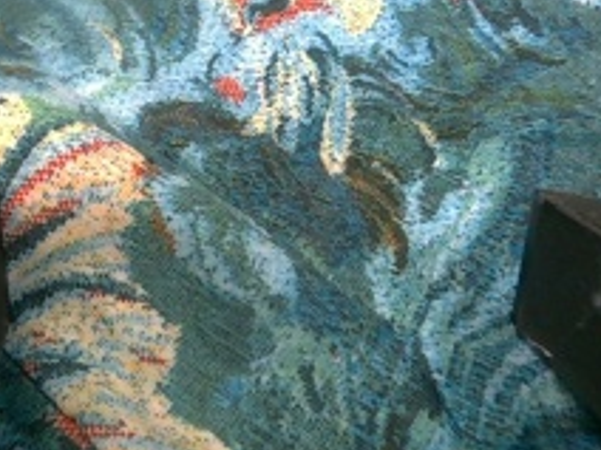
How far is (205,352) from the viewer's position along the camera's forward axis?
98mm

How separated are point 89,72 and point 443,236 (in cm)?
7.4

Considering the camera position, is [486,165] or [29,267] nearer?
[29,267]

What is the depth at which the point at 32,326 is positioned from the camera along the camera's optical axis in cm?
8.3

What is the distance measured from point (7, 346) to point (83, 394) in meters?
0.016

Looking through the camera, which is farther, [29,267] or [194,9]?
[194,9]

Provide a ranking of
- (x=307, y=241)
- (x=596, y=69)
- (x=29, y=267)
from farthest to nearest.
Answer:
(x=596, y=69) > (x=307, y=241) > (x=29, y=267)

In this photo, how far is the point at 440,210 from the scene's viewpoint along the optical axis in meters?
0.115

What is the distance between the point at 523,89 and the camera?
12.8 centimetres

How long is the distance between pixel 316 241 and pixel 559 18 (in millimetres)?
74

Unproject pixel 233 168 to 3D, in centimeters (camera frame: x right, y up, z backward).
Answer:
(-1.2, 1.0, -11.3)

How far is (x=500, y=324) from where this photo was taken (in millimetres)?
93

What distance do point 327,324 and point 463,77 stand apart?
0.058 meters

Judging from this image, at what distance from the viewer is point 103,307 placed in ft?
0.322

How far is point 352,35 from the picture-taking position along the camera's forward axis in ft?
0.422

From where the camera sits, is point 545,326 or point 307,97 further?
point 307,97

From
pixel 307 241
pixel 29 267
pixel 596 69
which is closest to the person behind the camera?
pixel 29 267

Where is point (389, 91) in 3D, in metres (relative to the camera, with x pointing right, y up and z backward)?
(0.017, 0.026, -0.124)

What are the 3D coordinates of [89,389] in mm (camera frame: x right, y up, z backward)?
(-33, -26, -94)

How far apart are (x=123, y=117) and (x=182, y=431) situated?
0.058 meters

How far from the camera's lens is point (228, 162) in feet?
0.370

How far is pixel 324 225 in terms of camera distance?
11.1 centimetres
